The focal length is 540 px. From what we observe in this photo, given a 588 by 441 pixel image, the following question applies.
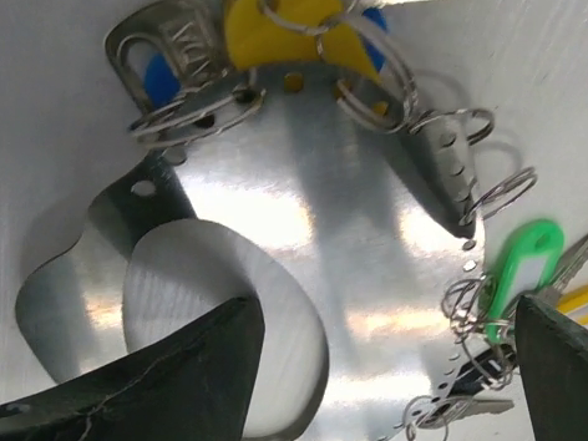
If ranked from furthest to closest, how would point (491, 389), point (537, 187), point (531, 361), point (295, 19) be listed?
1. point (491, 389)
2. point (537, 187)
3. point (531, 361)
4. point (295, 19)

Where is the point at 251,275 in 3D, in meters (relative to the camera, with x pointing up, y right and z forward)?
(-0.014, -0.010, 0.140)

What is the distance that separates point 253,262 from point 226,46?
54 millimetres

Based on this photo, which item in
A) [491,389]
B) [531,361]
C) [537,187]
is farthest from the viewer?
[491,389]

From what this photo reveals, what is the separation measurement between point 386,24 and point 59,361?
11.1cm

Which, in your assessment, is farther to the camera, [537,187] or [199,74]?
[537,187]

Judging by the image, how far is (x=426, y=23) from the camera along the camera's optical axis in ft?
0.37

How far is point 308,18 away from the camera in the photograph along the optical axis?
0.10 meters

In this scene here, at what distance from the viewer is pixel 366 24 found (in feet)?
0.34

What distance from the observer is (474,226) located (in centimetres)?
14.8

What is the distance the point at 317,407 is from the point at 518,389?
9.7cm

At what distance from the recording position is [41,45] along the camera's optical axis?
0.10m

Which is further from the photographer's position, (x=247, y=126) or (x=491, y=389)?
(x=491, y=389)

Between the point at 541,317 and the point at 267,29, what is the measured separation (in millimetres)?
83

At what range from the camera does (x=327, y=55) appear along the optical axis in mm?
106

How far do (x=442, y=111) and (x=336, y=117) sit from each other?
0.03m

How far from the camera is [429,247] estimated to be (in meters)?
0.15

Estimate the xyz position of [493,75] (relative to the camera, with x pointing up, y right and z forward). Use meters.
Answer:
(0.035, 0.047, 0.124)

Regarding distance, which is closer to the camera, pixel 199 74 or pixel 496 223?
pixel 199 74

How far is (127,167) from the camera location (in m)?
0.12

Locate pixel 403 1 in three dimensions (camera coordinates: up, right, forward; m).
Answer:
(0.044, 0.022, 0.108)

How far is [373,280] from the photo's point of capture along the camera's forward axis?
0.500 ft
